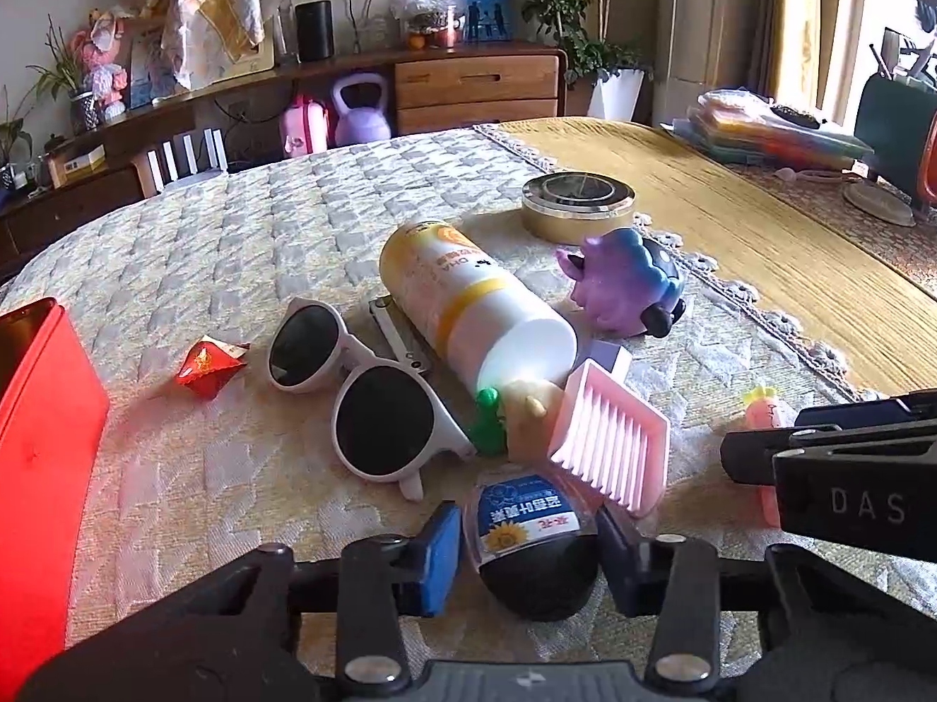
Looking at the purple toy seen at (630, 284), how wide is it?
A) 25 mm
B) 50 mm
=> B
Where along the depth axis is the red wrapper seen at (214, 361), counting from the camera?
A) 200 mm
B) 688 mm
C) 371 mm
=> A
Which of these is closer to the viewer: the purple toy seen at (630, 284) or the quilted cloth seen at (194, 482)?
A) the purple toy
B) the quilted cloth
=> B
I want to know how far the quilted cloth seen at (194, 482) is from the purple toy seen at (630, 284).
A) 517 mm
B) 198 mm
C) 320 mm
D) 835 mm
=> B
